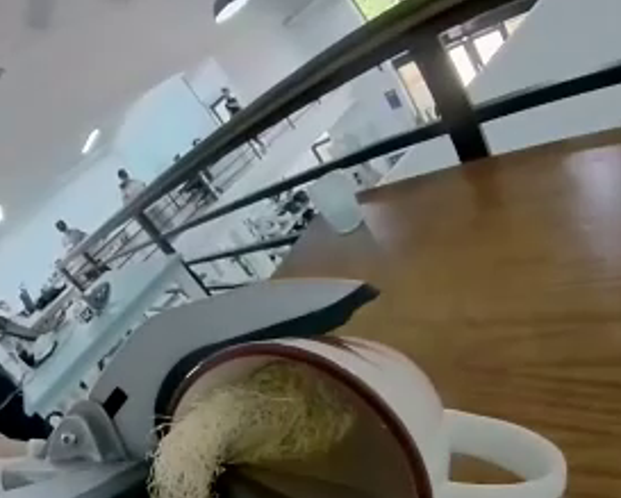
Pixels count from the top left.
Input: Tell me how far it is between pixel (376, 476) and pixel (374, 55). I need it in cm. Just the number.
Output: 70.0
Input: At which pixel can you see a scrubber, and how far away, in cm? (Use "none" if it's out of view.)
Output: (210, 469), 8.1 centimeters
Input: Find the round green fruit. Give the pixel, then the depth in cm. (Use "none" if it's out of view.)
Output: none
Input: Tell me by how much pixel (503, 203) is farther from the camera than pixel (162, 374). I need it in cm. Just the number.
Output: 39.6
